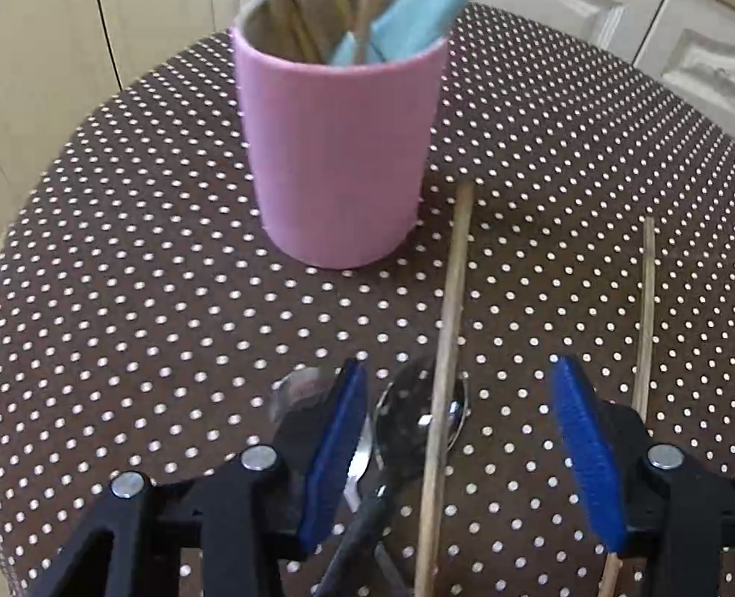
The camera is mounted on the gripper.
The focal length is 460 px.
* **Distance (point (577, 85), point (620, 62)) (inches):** 3.4
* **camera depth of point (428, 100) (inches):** 5.9
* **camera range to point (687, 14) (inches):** 17.7
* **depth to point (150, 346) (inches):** 7.4
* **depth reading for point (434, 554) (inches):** 6.0
